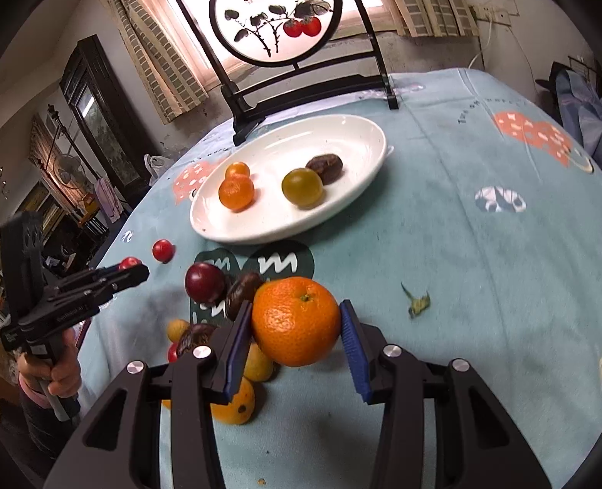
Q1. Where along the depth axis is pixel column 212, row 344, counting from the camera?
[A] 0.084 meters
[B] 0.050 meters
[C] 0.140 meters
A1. A

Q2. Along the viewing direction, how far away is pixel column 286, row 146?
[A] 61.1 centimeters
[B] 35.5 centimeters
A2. B

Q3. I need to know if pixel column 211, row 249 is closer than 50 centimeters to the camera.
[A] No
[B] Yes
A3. B

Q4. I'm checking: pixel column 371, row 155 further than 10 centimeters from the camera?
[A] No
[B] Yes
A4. B

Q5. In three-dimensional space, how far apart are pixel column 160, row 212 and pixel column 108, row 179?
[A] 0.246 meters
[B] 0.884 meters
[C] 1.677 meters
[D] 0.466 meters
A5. C

